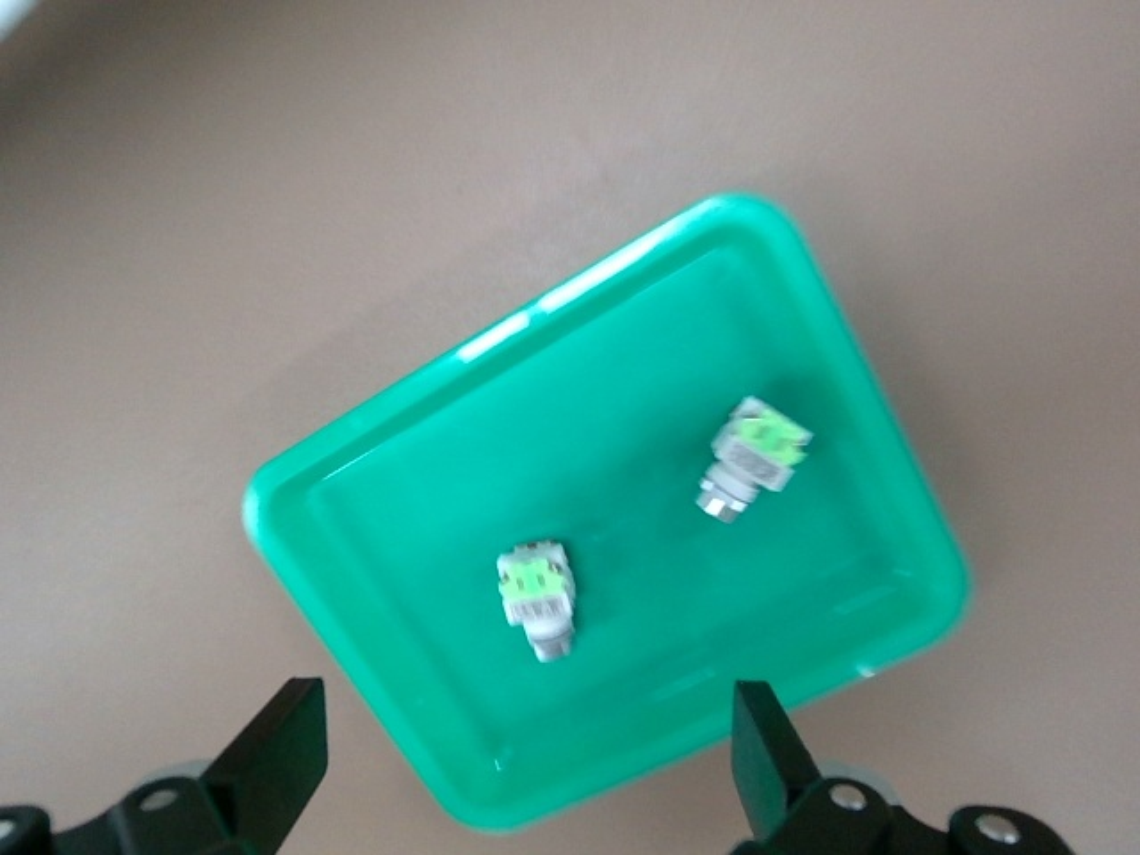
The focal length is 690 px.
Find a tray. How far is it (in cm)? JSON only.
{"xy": [394, 517], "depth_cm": 40.4}
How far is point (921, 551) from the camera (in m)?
0.364
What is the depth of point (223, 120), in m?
0.358
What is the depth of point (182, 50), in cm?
35.2
